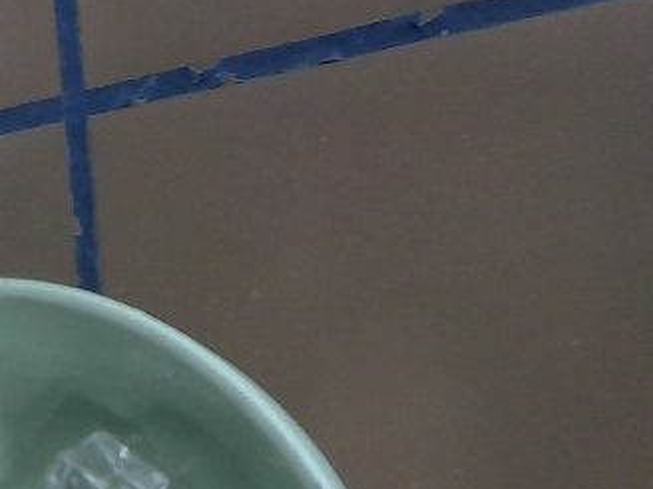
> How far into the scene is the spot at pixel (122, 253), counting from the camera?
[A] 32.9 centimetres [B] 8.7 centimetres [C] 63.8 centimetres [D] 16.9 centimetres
[A]
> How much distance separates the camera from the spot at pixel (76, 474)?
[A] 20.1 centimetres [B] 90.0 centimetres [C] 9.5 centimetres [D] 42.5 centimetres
[A]
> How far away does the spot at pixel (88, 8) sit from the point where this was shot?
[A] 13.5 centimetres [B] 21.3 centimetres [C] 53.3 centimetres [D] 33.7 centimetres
[D]
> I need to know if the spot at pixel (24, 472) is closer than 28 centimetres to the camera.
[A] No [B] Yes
[B]
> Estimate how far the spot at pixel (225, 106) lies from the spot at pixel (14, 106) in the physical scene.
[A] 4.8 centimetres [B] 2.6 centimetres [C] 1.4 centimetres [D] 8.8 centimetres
[D]
